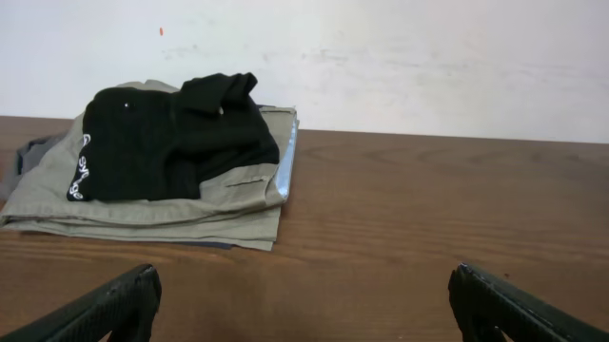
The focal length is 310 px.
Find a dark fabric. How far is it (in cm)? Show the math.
Location: (167, 139)
Edge pixels: (80, 153), (268, 128)
Size in the image = sqrt((268 - 80)^2 + (153 - 128)^2) = 190 px
Physical size ≈ 20.8 cm
Distance = focal length * physical size / size in the image = 310 * 20.8 / 190 = 33.9 cm
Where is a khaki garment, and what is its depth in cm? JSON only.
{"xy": [225, 218], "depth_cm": 32.1}
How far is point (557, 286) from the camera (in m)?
0.32
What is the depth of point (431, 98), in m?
0.59
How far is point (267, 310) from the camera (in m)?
0.27
